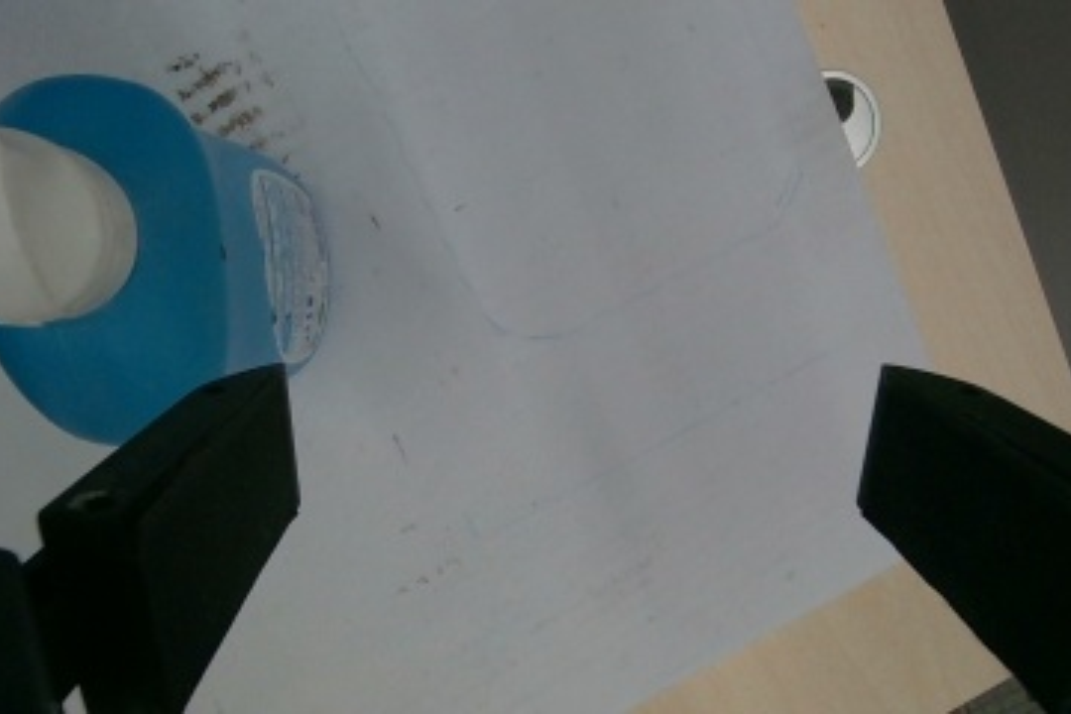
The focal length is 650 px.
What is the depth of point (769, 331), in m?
0.328
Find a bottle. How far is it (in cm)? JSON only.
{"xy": [102, 230], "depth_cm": 11.4}
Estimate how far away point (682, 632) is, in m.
0.339
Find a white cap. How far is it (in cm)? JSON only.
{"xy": [16, 212], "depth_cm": 10.2}
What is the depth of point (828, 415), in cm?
33.7
